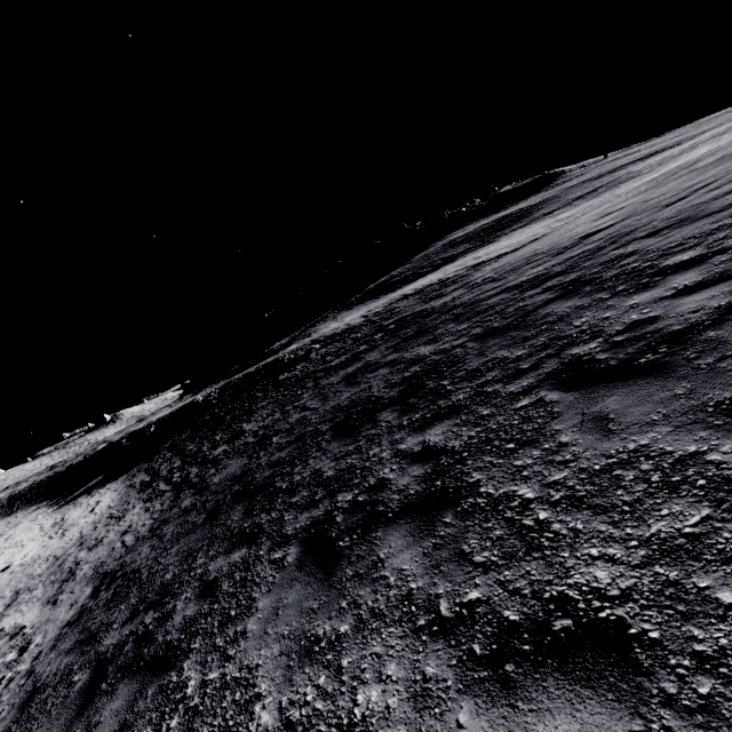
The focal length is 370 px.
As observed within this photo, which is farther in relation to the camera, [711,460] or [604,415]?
[604,415]

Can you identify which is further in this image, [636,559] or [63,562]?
[63,562]

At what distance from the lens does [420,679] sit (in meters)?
2.50

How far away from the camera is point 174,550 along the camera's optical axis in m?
8.84

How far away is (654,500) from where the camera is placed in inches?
102

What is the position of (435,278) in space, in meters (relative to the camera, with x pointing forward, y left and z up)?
(29.72, -5.62, 7.10)

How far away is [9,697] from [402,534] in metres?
9.08

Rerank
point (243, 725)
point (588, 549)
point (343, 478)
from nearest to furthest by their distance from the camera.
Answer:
point (588, 549) < point (243, 725) < point (343, 478)

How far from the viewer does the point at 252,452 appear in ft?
42.9

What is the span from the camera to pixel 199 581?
20.9 ft

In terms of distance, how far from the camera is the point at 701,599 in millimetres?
1932

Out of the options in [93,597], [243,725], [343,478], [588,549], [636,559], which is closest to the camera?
[636,559]

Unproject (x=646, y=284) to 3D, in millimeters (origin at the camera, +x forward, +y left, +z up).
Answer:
(5816, -4462, 1300)

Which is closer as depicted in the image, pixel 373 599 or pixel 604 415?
pixel 373 599

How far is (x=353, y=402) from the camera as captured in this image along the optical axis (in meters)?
10.6

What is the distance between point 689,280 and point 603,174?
176 ft

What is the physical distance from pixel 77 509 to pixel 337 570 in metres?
24.7

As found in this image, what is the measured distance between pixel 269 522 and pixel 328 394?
23.9 feet

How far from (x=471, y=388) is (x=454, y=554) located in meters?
3.52

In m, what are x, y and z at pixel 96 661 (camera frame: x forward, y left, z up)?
(6.07, 4.47, -4.90)

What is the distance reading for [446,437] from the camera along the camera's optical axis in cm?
539

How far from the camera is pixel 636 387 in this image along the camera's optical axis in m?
3.76

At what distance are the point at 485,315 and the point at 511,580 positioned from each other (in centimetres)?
839
